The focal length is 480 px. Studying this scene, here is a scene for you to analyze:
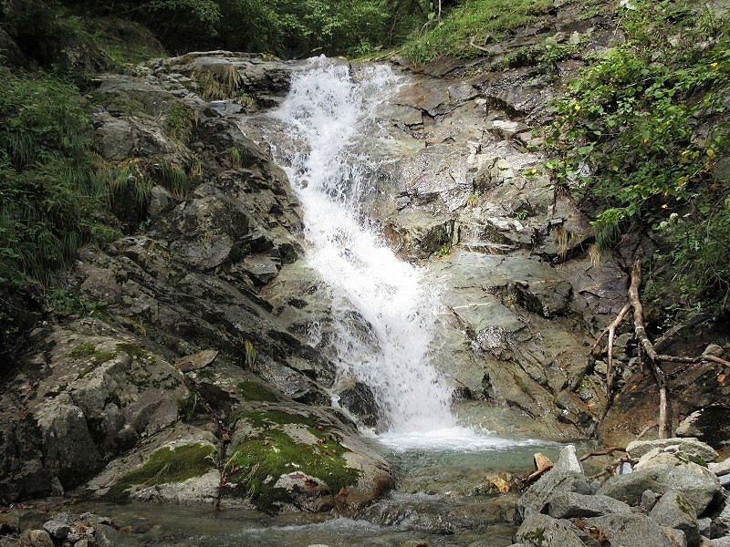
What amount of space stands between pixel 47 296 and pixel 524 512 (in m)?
5.50

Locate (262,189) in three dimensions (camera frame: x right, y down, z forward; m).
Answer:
(-2.33, -1.92, 10.80)

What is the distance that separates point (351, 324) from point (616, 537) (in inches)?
231

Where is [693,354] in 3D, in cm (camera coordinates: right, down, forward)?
(438, 108, 636)

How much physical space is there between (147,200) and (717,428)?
28.0 ft

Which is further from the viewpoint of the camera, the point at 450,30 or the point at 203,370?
the point at 450,30

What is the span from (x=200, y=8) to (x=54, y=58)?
7.90m

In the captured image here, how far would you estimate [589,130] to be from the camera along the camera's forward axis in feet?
30.9

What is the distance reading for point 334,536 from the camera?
11.5 ft

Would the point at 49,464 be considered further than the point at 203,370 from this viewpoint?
No

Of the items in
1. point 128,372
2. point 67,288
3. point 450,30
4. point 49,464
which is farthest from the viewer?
point 450,30

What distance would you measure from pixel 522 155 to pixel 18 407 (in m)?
10.4

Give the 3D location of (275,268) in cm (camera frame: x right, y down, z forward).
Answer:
(-172, -10, 911)

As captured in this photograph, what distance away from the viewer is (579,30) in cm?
1324

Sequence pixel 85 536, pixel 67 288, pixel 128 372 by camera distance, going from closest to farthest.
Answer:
pixel 85 536 → pixel 128 372 → pixel 67 288

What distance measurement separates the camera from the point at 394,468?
5.22m

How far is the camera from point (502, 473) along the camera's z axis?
4.90m

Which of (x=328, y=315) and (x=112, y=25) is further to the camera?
(x=112, y=25)

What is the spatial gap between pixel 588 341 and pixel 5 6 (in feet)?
39.4

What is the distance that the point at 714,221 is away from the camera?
18.5 ft

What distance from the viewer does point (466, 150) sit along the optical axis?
11844 mm

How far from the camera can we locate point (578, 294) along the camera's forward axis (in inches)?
337

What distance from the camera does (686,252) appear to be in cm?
614
